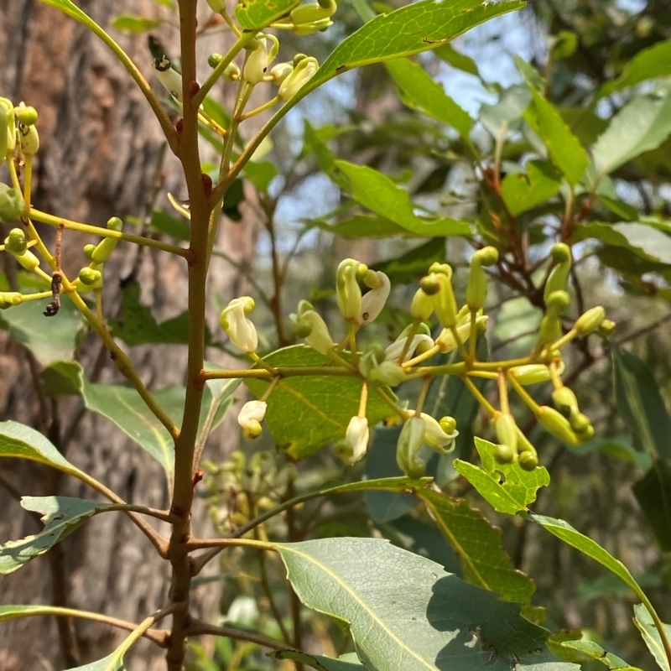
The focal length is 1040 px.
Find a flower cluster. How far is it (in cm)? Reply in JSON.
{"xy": [419, 354], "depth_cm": 19.1}
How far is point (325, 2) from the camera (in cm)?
17.4
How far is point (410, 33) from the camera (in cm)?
18.3
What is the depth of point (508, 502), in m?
0.192
